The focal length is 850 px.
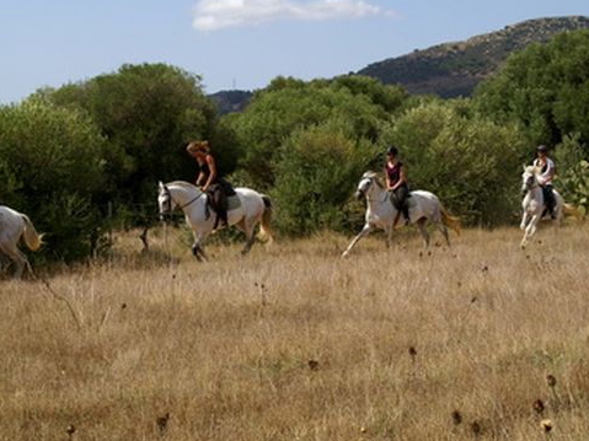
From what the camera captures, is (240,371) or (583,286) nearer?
(240,371)

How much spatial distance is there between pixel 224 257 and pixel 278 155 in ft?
40.7

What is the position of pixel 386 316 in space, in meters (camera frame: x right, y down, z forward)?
(1.08, 1.12, 9.91)

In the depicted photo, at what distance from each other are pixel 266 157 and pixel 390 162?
15.8 metres

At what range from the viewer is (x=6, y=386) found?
7258 mm

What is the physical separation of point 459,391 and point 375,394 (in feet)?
2.14

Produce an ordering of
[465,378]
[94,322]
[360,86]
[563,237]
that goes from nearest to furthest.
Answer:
[465,378]
[94,322]
[563,237]
[360,86]

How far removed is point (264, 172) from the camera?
34.4 metres

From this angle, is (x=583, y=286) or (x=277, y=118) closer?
(x=583, y=286)

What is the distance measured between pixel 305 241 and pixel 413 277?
352 inches

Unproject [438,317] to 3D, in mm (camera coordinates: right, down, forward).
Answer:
(1592, 1075, 9397)

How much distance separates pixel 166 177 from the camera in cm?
3030

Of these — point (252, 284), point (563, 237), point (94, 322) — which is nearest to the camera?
point (94, 322)

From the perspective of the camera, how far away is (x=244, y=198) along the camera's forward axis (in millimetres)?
18845

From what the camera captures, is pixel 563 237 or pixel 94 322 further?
pixel 563 237

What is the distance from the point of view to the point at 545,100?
35.9 m

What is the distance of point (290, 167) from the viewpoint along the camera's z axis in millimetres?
23568

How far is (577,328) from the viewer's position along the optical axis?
8556 mm

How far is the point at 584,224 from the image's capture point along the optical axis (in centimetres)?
2412

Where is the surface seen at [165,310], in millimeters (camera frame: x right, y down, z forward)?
(-1569, 1090, 10287)

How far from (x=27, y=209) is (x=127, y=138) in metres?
12.5

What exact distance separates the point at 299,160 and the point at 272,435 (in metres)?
17.9

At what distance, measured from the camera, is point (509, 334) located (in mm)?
8410
